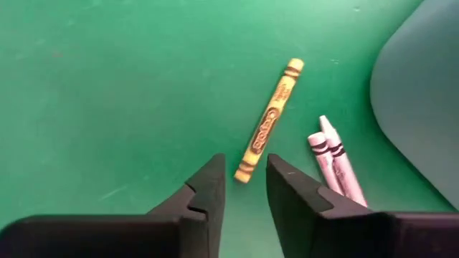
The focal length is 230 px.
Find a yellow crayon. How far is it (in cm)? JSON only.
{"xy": [275, 108], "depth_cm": 13.8}
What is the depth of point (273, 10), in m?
0.143
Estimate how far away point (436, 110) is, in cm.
9.8
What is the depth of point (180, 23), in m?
0.136
